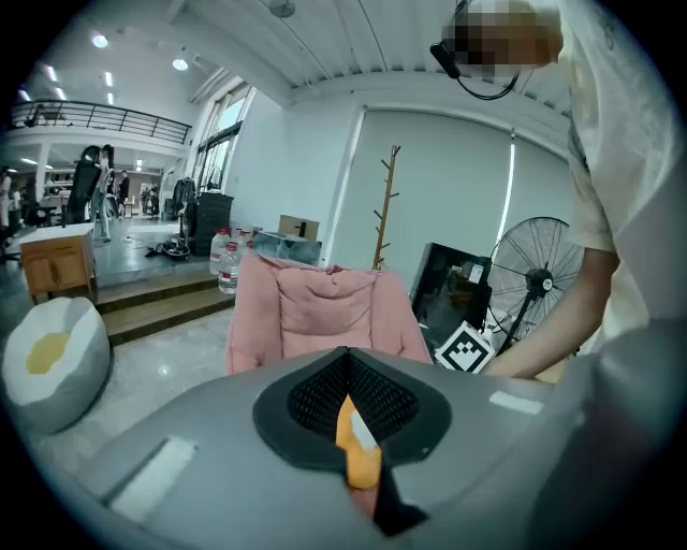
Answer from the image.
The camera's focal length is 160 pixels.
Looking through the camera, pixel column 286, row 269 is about 51 cm away.
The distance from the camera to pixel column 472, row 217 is 129 cm.
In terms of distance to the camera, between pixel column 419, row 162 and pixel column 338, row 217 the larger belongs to pixel column 338, row 217.
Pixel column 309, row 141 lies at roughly 160 cm from the camera.
